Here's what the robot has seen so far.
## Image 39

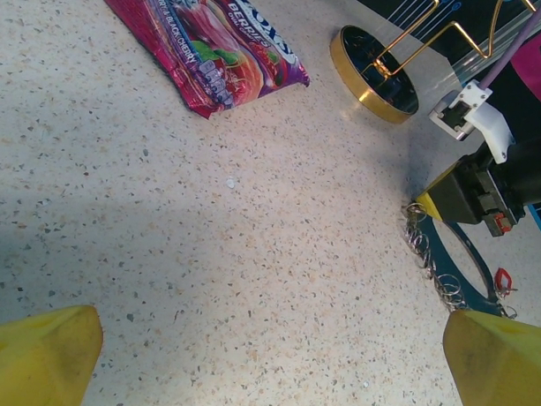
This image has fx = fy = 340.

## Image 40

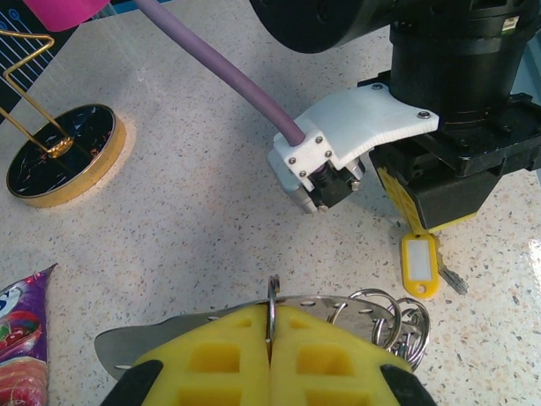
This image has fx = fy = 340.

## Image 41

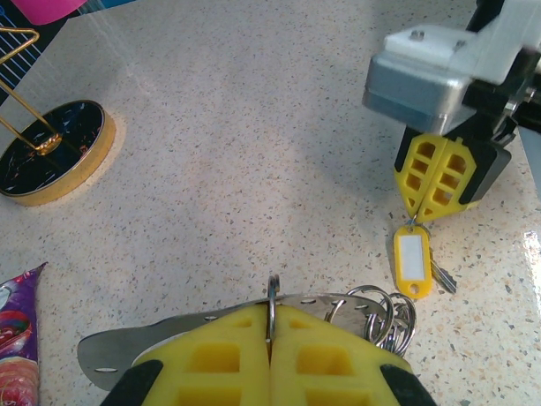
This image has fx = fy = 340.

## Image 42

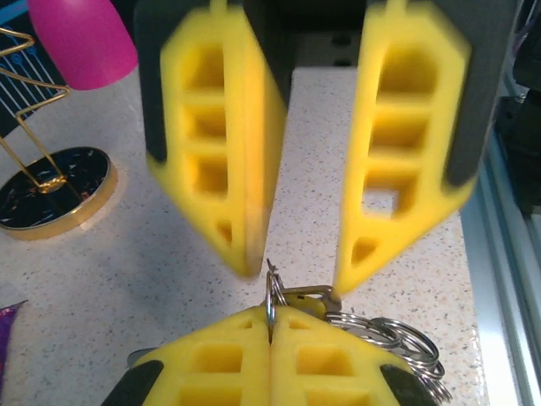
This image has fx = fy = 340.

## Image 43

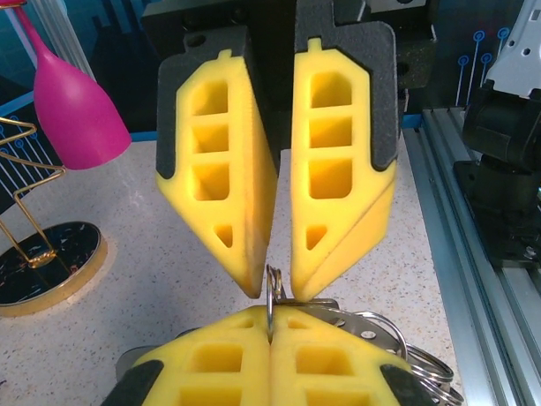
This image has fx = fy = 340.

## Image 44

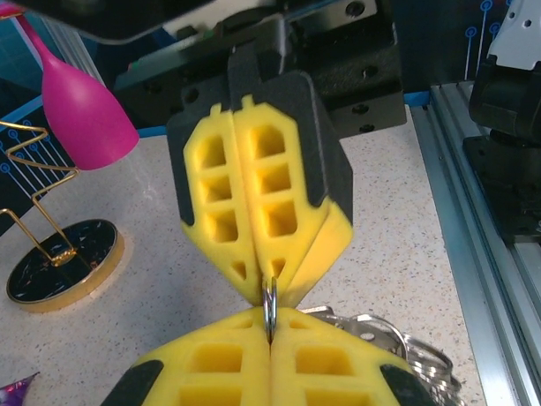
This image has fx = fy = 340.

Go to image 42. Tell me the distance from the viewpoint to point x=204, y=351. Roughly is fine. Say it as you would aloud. seven centimetres
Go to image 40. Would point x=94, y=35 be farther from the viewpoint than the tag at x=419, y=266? yep
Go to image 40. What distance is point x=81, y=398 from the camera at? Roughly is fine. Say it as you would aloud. twenty-six centimetres
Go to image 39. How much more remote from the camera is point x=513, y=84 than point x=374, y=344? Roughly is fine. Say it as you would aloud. forty-eight centimetres
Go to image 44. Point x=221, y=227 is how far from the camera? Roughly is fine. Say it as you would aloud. eleven centimetres
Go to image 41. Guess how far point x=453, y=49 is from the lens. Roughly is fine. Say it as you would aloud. thirteen centimetres
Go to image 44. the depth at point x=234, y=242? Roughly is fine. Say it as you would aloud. eleven centimetres
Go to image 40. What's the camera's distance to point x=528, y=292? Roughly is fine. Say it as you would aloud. twenty-one centimetres
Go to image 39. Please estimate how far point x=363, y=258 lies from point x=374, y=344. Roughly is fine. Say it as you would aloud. seven centimetres
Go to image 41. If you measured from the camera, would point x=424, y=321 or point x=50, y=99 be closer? point x=424, y=321
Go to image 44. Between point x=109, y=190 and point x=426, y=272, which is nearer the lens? point x=426, y=272
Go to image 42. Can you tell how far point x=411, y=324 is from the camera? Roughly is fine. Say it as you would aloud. twenty-eight centimetres
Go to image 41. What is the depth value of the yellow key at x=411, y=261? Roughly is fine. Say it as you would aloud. twenty-three centimetres
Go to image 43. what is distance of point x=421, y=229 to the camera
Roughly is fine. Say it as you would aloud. forty-one centimetres
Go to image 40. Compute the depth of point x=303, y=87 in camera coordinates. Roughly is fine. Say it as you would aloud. thirty-eight centimetres
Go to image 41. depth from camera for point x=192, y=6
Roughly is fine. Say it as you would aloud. fifty-five centimetres
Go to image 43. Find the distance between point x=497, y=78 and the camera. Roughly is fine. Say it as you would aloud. thirty-four centimetres
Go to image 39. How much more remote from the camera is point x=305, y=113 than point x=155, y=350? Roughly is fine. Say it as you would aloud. eighteen centimetres
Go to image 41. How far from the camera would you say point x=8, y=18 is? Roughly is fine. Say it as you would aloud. fifty-eight centimetres
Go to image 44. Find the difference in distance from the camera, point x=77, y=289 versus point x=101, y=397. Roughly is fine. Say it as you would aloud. ten centimetres
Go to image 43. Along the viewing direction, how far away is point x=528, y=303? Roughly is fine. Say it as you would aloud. thirty-two centimetres
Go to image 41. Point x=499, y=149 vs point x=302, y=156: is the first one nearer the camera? yep
